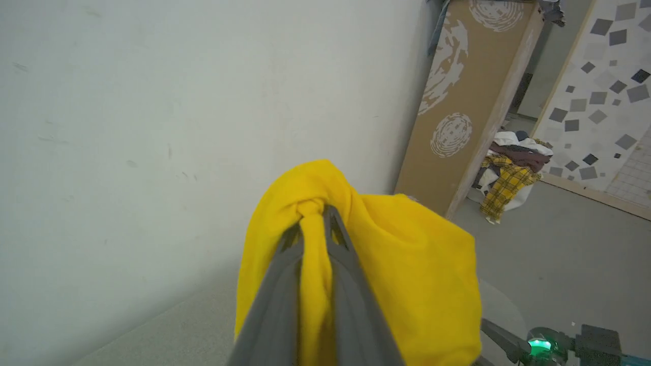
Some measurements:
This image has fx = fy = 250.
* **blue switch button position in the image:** No blue switch button in view.
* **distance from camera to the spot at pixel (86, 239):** 0.407 m.
